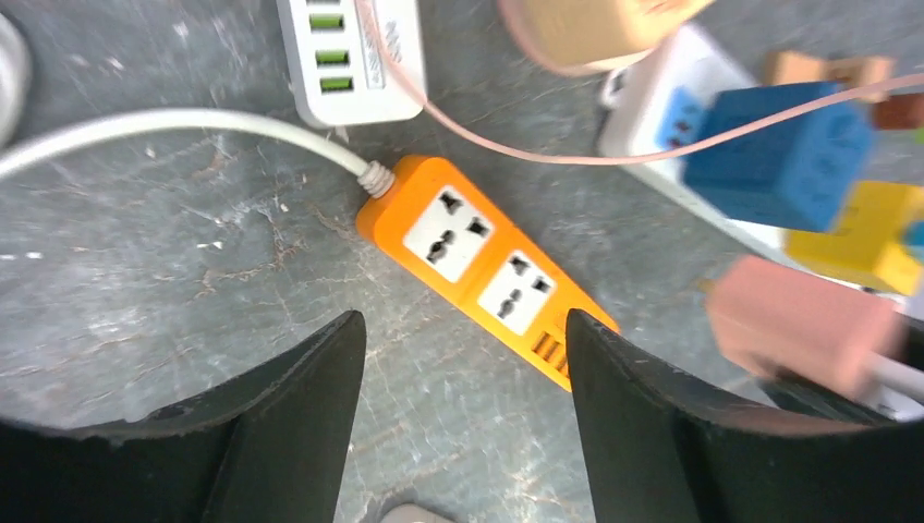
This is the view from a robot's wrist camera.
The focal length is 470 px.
[request] If the image gets a direction arrow showing which way the gripper must move to reach the pink plug, does it point left or right?
[reply] Right.
[request] Would the pink plug be in the half of this photo touching the neighbouring image if the neighbour went on the right?
[reply] Yes.
[request] Would the orange socket strip need a longer hook than the pink plug to pull it in to the camera?
[reply] Yes.
[request] Suppose the orange socket strip and the pink plug were aligned directly in front of the lens, one behind the other. Which would hide the other, the pink plug or the orange socket strip?
[reply] The pink plug.
